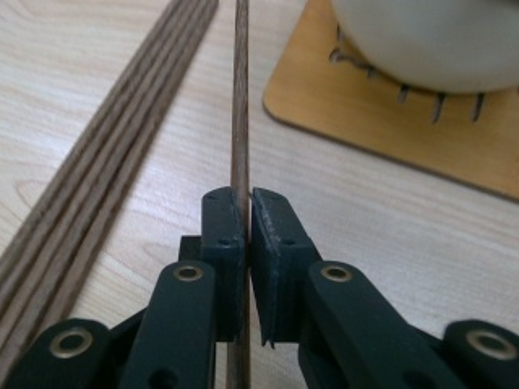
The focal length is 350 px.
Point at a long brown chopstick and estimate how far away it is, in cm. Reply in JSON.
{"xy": [34, 281], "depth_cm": 13.8}
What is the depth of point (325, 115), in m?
0.155
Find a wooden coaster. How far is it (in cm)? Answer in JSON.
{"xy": [492, 153], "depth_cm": 14.2}
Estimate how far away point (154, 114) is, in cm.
16.4
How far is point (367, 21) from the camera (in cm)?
12.6
